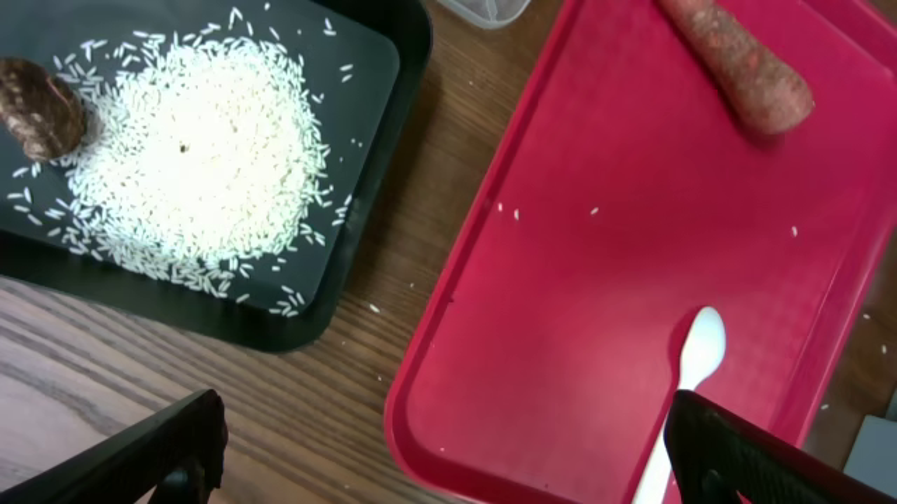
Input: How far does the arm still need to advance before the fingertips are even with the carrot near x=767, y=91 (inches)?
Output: ~9.0 inches.
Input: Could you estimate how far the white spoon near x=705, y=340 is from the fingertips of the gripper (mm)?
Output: ~284 millimeters.
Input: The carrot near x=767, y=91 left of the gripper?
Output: No.
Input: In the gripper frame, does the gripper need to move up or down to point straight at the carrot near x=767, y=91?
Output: Up.
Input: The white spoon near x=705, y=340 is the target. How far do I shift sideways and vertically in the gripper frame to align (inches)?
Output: Right by 7.0 inches / down by 4.8 inches.
